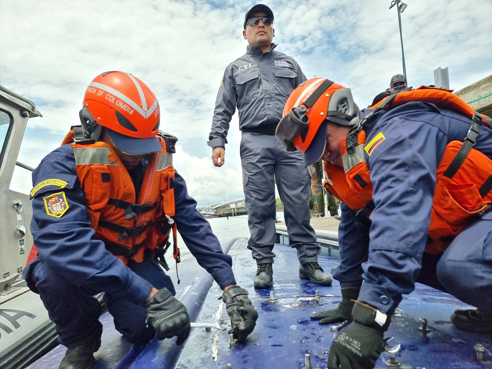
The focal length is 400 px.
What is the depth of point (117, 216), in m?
1.520
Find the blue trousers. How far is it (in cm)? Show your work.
Position in the image: (87, 308)
Edges: (45, 306), (175, 293)
Span in pixels = sqrt((175 - 45)**2 + (306 - 293)**2) = 131 px
True span ~ 44.9 cm
Depth = focal length * true span / span in pixels = 400 * 44.9 / 131 = 137.1 cm
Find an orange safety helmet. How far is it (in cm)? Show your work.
Position in the image: (315, 115)
Edges: (286, 148), (341, 86)
Span in pixels = sqrt((341 - 286)**2 + (148 - 86)**2) = 83 px
True span ~ 29.0 cm
Depth = focal length * true span / span in pixels = 400 * 29.0 / 83 = 139.8 cm
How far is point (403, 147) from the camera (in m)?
1.077
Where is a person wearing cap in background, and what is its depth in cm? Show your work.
Position in the image: (262, 147)
Edges: (247, 11), (300, 277)
Span in pixels = sqrt((300 - 247)**2 + (277 - 11)**2) = 271 px
True span ~ 149.7 cm
Depth = focal length * true span / span in pixels = 400 * 149.7 / 271 = 221.0 cm
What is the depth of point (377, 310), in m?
0.990
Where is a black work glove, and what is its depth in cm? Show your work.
Position in the image: (168, 316)
Edges: (154, 295), (183, 341)
Span in pixels = sqrt((183 - 154)**2 + (341 - 295)**2) = 54 px
True span ~ 17.7 cm
Depth = focal length * true span / span in pixels = 400 * 17.7 / 54 = 131.1 cm
